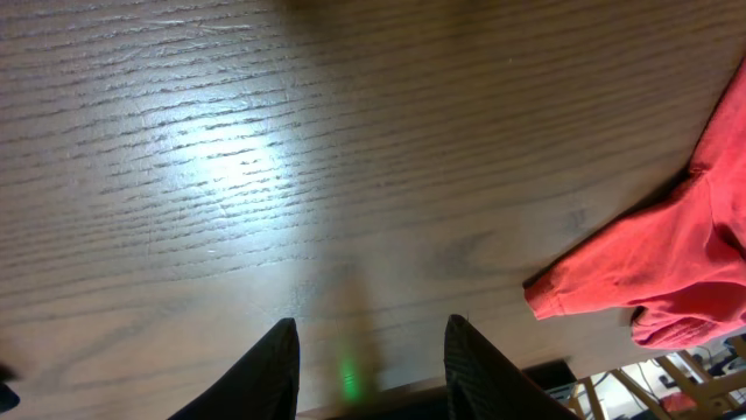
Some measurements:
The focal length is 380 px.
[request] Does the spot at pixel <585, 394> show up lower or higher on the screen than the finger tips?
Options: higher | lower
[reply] lower
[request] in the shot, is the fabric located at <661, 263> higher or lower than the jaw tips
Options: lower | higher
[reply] higher
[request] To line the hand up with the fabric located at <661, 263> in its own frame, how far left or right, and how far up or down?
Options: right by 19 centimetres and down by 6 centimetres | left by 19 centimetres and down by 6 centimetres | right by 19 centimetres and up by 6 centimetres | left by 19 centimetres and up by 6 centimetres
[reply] right by 19 centimetres and down by 6 centimetres
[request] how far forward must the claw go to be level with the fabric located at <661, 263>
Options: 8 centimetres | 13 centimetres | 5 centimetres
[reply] 13 centimetres
